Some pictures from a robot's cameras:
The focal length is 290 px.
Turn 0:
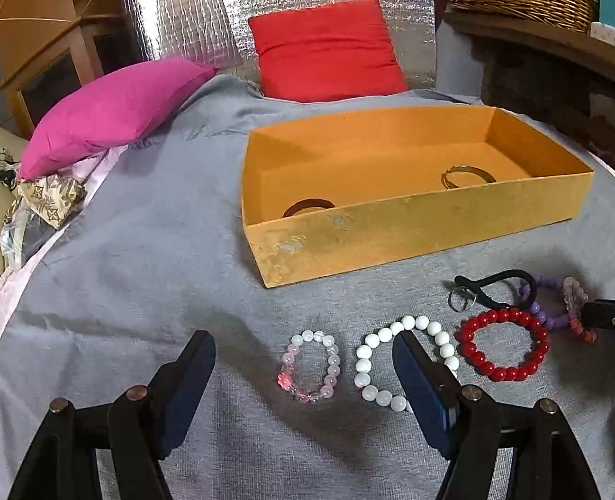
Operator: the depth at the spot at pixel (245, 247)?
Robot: 0.266 m
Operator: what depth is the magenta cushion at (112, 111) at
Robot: 0.341 m
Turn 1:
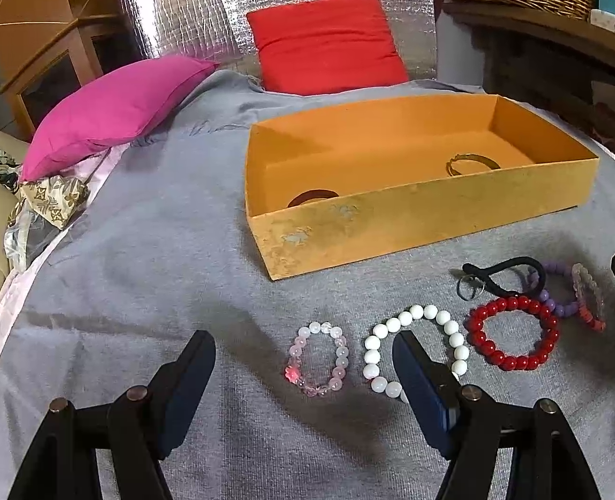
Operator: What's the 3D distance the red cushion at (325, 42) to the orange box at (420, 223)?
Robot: 0.710 m
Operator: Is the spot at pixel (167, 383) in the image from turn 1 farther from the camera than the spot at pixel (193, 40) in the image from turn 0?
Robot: no
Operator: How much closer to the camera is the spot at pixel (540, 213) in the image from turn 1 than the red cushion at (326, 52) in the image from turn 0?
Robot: 0.449 m
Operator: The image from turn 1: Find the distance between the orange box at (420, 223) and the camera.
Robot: 0.202 m
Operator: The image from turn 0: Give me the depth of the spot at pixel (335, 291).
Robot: 0.216 m
